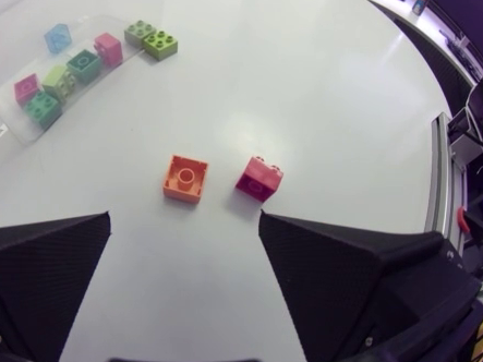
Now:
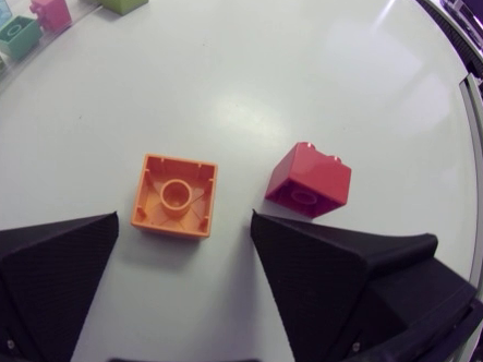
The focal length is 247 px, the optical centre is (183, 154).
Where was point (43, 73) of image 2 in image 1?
[103, 96]
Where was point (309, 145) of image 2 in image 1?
[260, 159]
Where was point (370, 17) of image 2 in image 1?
[349, 66]
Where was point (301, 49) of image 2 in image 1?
[278, 96]
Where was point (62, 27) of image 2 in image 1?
[116, 64]
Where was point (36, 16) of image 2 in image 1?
[98, 53]
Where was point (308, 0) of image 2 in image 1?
[295, 53]
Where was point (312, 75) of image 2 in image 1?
[281, 115]
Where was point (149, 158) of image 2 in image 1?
[174, 156]
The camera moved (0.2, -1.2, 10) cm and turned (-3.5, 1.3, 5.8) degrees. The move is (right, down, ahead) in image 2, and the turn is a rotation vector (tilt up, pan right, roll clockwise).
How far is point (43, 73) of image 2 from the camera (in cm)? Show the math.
Same point in image 1: (103, 96)
Lens distortion: too large to triangulate
Estimated depth: about 15.8 cm
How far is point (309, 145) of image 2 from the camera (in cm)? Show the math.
Same point in image 1: (260, 159)
Lens distortion: too large to triangulate
Estimated depth: about 10.4 cm
